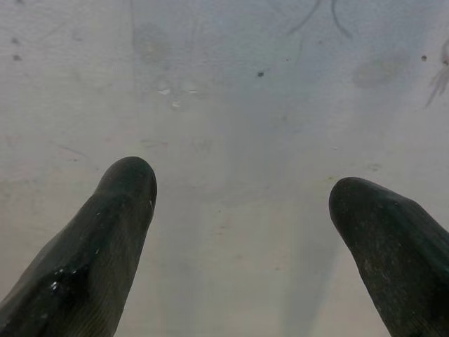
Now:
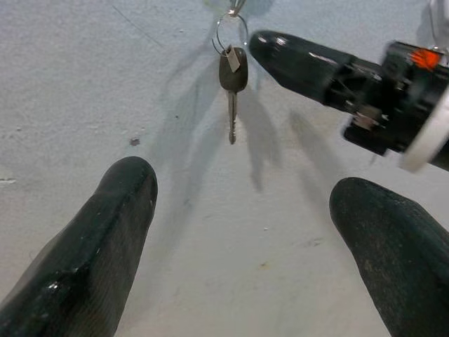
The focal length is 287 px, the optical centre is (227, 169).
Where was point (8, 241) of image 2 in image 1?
[176, 132]
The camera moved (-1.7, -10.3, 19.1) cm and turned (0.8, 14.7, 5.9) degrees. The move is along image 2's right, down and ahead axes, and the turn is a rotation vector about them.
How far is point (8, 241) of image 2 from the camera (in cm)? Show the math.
Same point in image 1: (176, 132)
Lens distortion: small
With the camera's turn undone = (176, 132) rotated by (-0.8, -14.7, -5.9) degrees = (91, 143)
Disparity in y = 143 - 241 = -98 px
Pixels from centre = 143 - 169 = -26 px
Depth = (focal length × move down - pixels from centre × move ahead) / disparity = (287 × (-10.3) - (-26) × 19.1) / (-98) = (-2956.1 - (-496.6)) / (-98) = -2459.5 / (-98) = 25.1 cm
